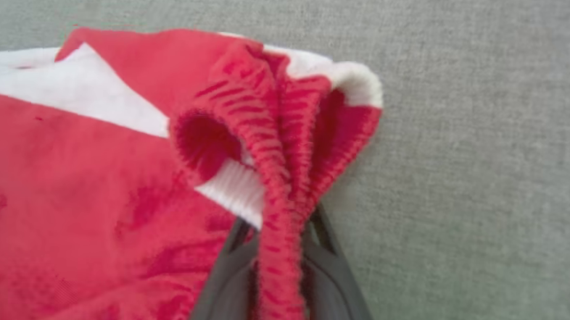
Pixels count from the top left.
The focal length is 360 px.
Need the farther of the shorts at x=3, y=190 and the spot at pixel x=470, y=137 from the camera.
the shorts at x=3, y=190
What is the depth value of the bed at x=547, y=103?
0.101 m
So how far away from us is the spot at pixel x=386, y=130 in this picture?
0.114 m
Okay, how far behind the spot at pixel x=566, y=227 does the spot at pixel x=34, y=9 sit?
0.143 m
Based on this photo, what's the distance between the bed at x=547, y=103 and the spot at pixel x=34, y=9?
0.283 m
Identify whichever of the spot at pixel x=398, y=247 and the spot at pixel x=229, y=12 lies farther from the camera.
the spot at pixel x=229, y=12
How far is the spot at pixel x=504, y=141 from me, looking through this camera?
0.101 m
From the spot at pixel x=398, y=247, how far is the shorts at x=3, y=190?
0.148 m
